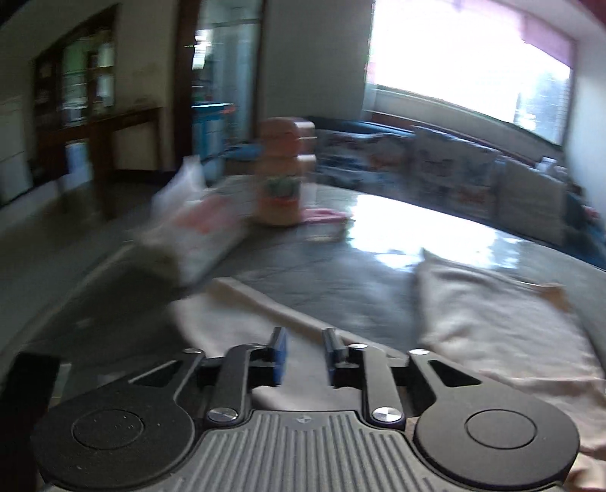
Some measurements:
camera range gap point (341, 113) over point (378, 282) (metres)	1.5
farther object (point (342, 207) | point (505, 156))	point (505, 156)
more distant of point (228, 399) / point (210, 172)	point (210, 172)
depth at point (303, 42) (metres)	1.5
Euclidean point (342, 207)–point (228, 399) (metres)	0.5
